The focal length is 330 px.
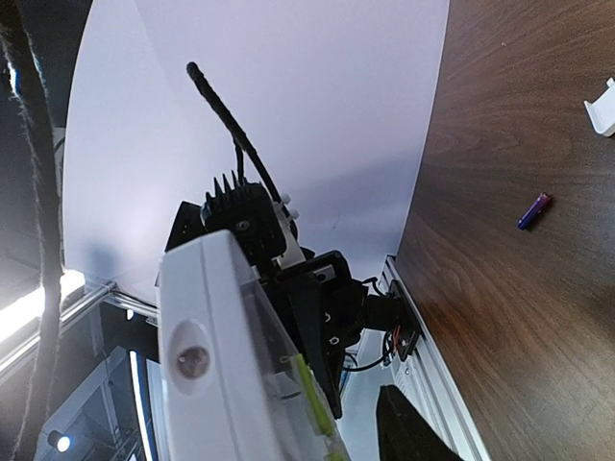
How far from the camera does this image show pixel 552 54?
22.7 centimetres

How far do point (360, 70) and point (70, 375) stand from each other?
3743 mm

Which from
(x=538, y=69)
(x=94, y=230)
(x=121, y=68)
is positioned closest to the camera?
(x=538, y=69)

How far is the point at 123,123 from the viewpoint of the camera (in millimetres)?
709

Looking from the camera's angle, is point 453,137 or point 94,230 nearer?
point 453,137

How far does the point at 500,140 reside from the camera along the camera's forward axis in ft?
1.077

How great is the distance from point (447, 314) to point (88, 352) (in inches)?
151.40

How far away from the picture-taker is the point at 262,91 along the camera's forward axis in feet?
2.205

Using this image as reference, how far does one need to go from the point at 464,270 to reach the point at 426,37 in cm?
54.0

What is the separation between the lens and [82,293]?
679 mm

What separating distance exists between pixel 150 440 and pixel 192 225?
16.458 feet

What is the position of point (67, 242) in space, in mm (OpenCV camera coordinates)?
(-743, 43, 800)

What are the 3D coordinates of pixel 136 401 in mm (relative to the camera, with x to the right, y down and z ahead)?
(-2286, 2263, 3419)

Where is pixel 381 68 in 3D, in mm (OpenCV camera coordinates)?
(149, -346, 639)

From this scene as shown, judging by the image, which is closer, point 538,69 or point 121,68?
point 538,69

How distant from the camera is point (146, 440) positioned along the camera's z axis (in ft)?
11.498

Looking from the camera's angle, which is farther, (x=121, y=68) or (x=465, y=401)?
(x=121, y=68)

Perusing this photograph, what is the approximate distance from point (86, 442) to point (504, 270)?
15.152ft

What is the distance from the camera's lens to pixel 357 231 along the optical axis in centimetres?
72.8

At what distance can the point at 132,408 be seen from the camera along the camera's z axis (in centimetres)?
341.1

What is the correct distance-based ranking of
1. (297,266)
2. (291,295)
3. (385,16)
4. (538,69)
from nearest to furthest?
1. (291,295)
2. (297,266)
3. (538,69)
4. (385,16)

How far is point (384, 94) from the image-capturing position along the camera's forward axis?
651 millimetres

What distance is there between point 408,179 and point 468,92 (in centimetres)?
27.6
